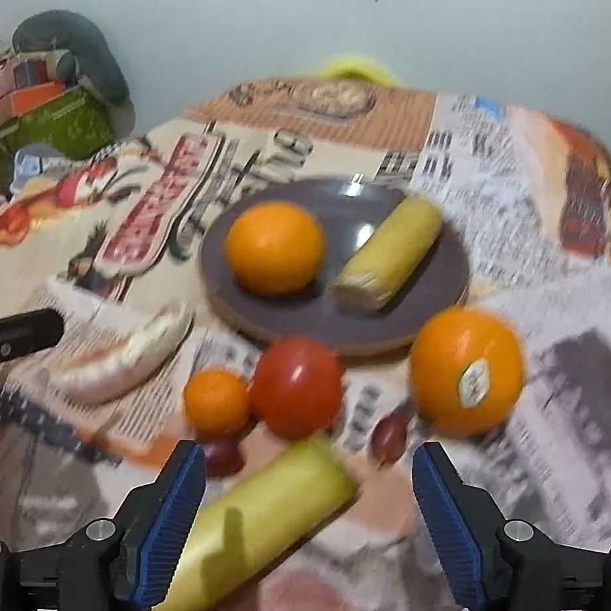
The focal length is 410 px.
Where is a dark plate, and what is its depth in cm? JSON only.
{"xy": [370, 203], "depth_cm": 32.0}
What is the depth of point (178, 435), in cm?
21.1
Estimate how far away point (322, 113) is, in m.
0.493
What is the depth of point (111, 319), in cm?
27.0
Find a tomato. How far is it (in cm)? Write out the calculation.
Pixel: (295, 387)
Edge pixels: (281, 438), (315, 341)
Span in the image = √((315 - 281)² + (438 - 341)²) = 103 px
Physical span ≈ 5.2 cm
Depth = focal length × physical span / span in the image = 410 × 5.2 / 103 = 20.7 cm
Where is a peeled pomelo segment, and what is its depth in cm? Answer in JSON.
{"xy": [128, 354], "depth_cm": 22.1}
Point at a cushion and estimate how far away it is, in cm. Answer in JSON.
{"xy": [84, 42], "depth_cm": 98.8}
